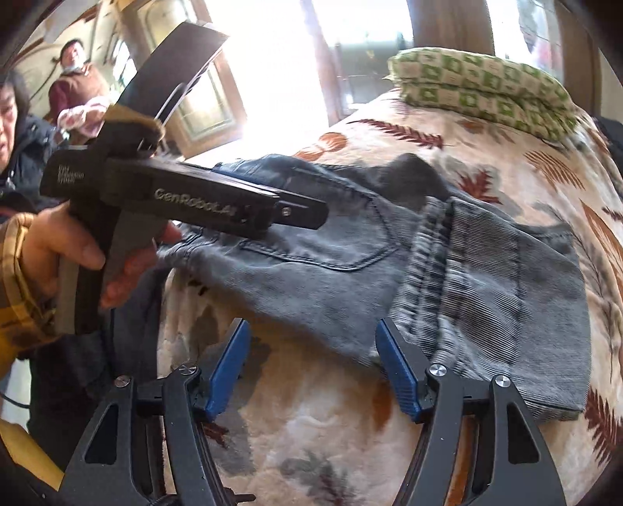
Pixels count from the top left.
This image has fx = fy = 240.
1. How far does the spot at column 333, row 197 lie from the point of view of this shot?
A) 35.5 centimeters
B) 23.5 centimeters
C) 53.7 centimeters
B
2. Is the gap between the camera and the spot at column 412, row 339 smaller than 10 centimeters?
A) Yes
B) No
B
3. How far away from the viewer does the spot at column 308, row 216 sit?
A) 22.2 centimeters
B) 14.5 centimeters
B
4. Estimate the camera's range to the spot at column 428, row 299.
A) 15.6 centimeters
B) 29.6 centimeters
A
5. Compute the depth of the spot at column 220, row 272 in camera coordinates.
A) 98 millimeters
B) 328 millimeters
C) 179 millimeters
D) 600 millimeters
C
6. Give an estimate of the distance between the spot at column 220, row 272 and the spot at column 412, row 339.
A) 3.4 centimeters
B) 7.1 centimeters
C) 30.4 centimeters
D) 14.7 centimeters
D
